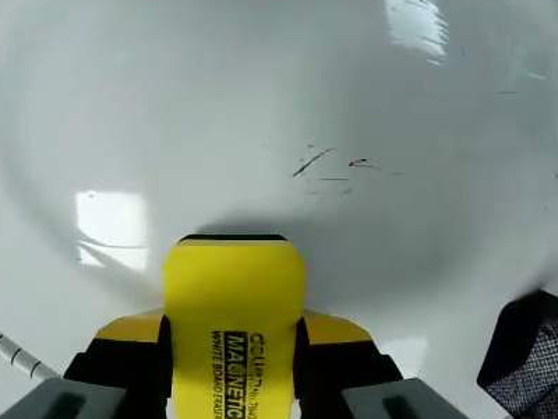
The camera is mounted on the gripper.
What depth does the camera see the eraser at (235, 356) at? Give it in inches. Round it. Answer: ~4 inches.
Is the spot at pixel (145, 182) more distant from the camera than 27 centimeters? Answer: No.
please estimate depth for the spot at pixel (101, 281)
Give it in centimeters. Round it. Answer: ~12 centimeters.
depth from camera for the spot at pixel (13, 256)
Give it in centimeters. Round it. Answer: ~12 centimeters.
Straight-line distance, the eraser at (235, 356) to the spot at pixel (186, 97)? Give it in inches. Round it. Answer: ~4 inches.
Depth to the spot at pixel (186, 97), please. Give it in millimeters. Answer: ~121 millimeters.
